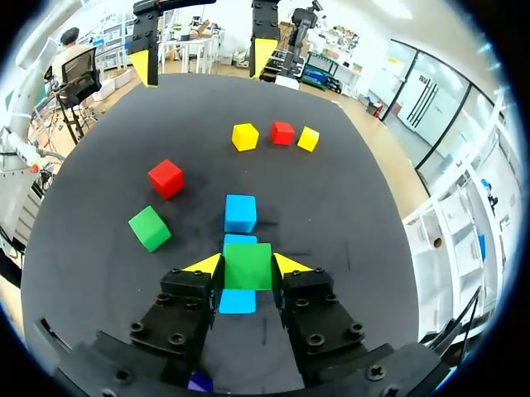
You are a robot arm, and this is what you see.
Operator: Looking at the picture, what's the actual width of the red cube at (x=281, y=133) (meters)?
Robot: It measures about 0.042 meters.
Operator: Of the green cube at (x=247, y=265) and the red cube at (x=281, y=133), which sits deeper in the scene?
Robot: Probably the red cube.
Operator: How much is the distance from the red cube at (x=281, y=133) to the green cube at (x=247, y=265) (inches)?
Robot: Close to 9.2 inches.
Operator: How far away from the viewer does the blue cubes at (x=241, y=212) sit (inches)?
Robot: The blue cubes at (x=241, y=212) sits about 6.8 inches away.
